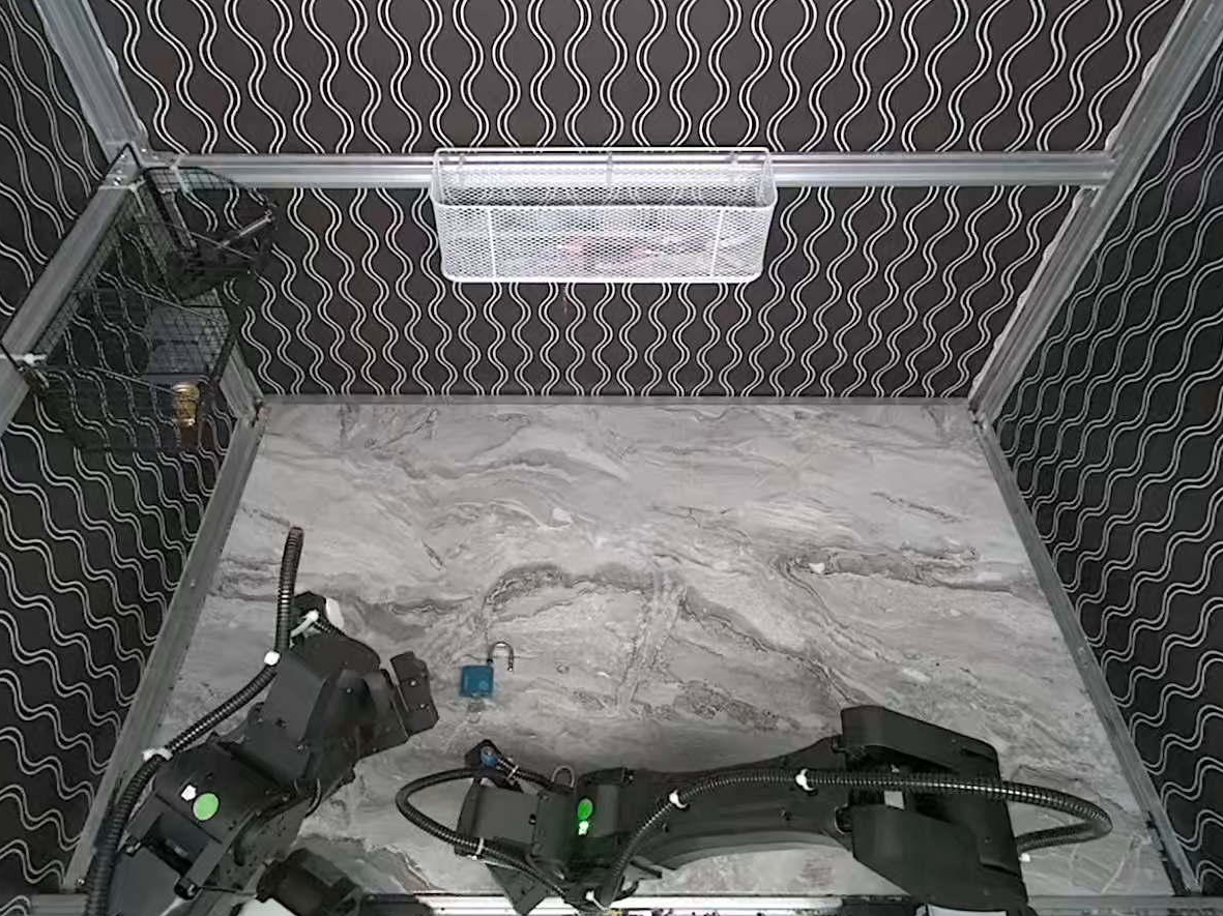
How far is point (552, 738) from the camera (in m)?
0.891
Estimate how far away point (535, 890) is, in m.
0.679
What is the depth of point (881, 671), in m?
0.946
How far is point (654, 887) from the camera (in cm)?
79.8
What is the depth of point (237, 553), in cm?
104.3
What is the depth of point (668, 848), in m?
0.535
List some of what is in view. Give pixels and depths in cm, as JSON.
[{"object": "blue padlock", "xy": [483, 681], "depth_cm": 92.3}, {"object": "brass padlock in basket", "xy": [183, 391], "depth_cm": 82.3}]
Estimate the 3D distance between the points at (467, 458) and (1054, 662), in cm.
81.9
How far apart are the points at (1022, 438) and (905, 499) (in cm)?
23.7
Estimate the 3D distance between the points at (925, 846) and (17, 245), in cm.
92.6
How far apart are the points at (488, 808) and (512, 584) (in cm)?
41.9
